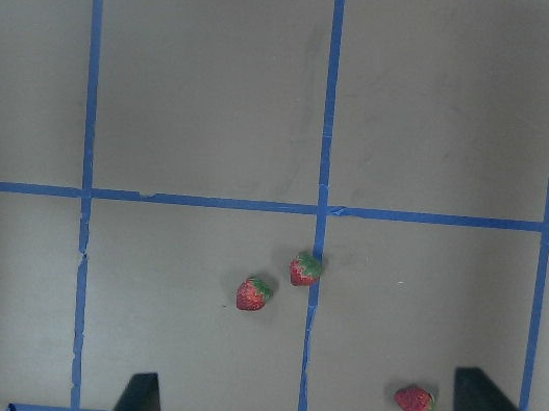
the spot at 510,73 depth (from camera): 50.0 centimeters.
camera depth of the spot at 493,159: 50.6 centimeters.
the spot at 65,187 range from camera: 49.9 centimeters.
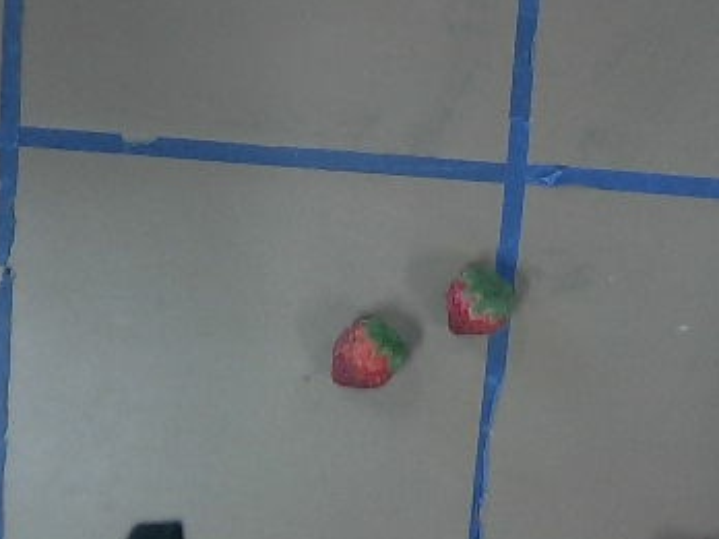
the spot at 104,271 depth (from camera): 47.7 centimeters.
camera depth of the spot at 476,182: 46.3 centimeters.
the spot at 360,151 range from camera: 46.2 centimeters.
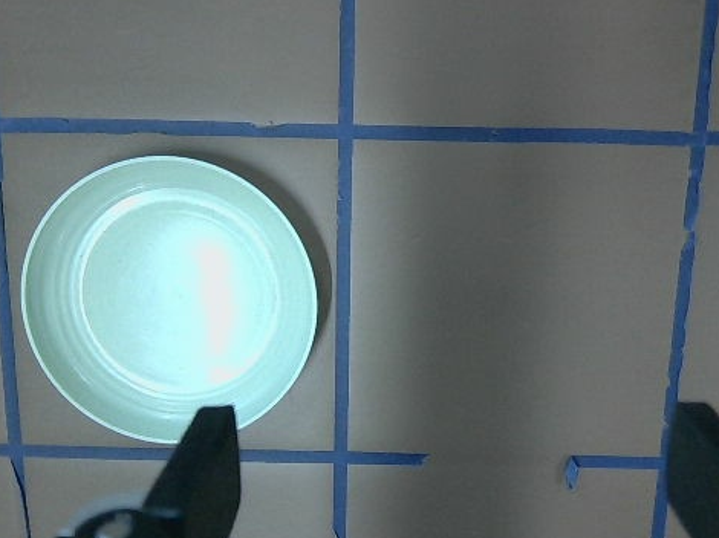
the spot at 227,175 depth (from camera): 47.4 centimeters.
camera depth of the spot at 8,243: 51.1 centimeters.
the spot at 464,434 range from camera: 52.2 centimeters.
